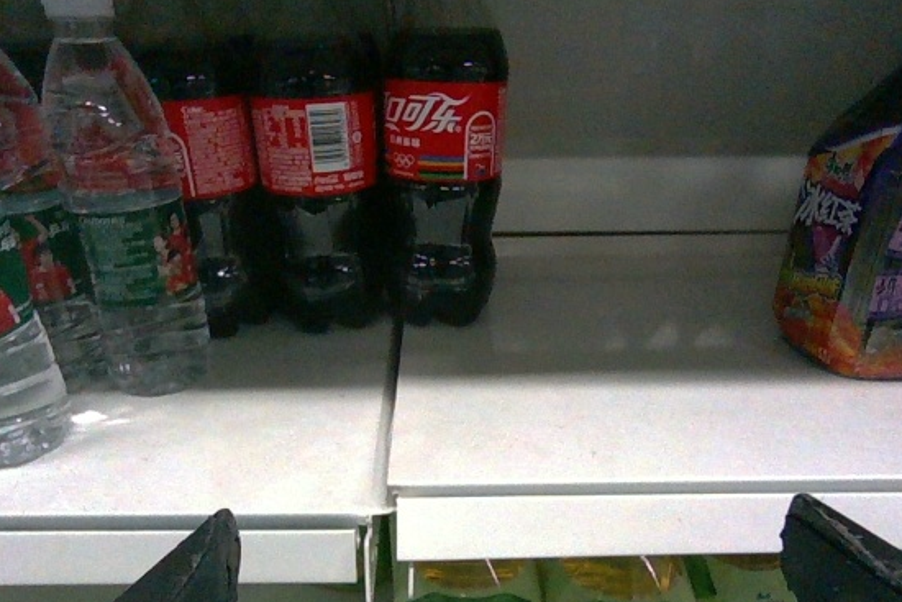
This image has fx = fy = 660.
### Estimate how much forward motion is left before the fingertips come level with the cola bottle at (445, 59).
35.8 centimetres

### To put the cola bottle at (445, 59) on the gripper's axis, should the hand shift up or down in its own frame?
Up

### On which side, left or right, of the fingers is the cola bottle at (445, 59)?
Left

